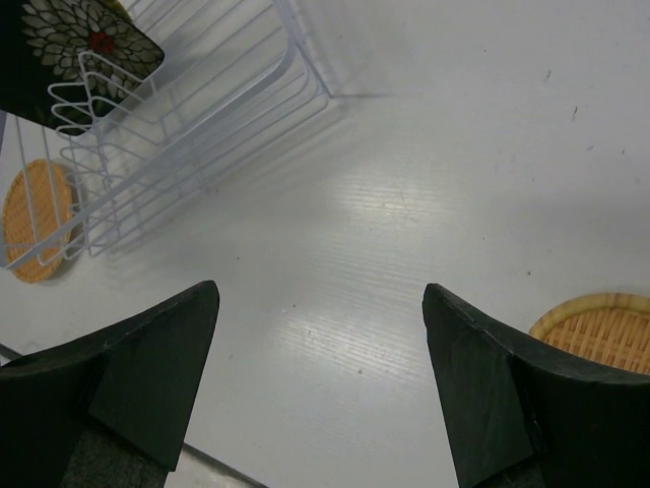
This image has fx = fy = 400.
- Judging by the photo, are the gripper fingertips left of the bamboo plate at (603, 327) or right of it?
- left
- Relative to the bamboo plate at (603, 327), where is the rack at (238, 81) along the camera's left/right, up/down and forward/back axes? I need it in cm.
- 28.1 cm left / 23.2 cm up / 17.7 cm forward
